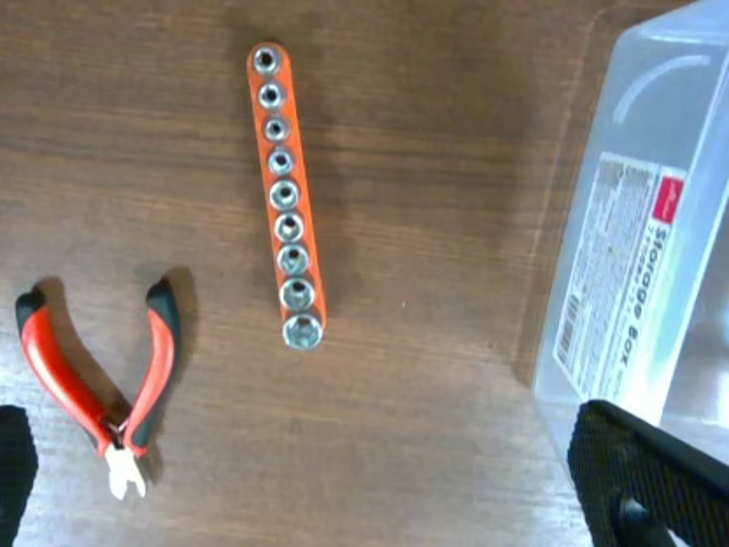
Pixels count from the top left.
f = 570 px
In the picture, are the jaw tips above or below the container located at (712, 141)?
below
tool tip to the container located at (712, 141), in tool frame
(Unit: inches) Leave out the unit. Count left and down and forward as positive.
[-4.0, -1.2, 2.5]
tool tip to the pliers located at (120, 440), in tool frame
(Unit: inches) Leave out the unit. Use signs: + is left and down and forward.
[3.4, 5.0, 4.7]
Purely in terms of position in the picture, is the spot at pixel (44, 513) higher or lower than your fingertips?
lower
